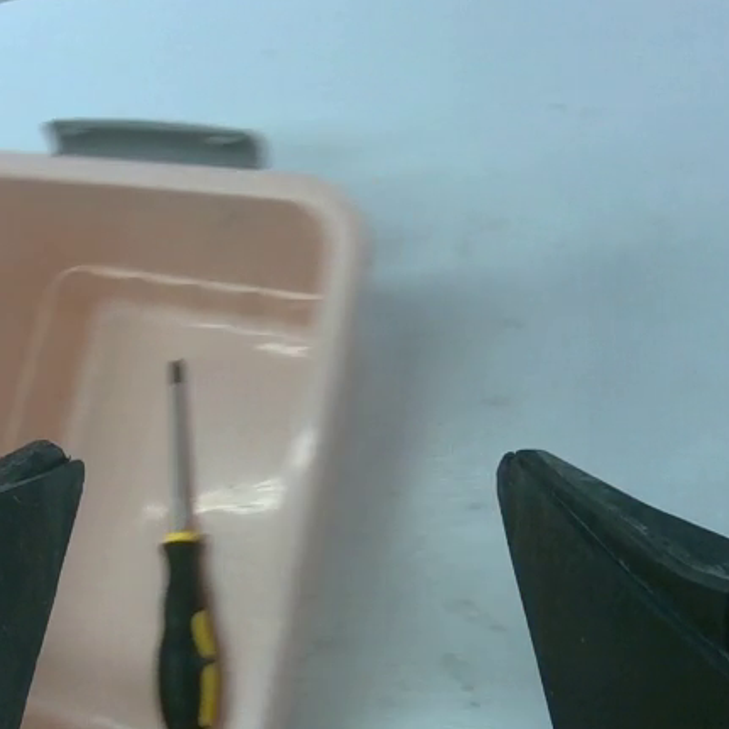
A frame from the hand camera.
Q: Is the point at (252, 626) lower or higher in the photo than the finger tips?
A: lower
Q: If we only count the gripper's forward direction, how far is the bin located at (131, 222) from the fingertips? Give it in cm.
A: 18.7
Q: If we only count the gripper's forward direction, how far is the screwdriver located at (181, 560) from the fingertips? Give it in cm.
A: 9.5
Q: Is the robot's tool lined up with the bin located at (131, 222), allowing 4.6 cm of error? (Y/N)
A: N
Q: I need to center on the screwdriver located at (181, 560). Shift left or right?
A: left
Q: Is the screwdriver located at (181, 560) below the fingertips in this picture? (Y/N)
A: Y
